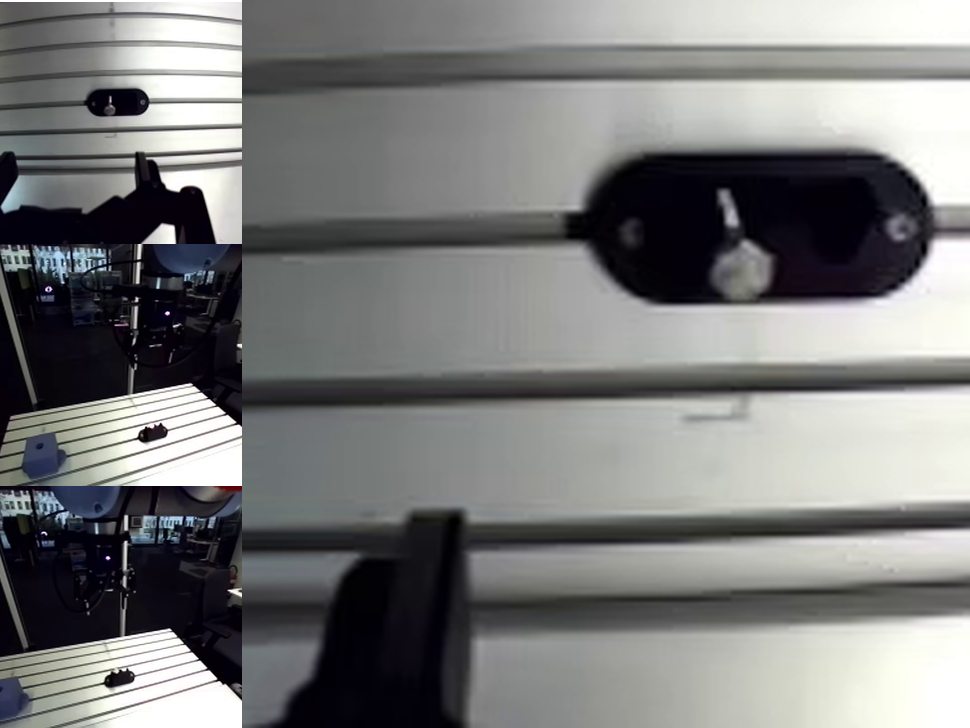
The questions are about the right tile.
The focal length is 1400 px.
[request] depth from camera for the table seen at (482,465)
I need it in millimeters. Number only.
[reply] 444
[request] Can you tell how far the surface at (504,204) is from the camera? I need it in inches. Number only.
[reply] 16.6
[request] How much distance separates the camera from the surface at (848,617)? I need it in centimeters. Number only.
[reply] 45.5
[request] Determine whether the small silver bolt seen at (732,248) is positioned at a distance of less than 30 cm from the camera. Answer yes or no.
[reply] no
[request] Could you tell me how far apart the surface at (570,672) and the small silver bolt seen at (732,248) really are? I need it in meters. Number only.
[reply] 0.161
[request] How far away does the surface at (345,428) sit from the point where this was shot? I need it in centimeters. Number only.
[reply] 43.9
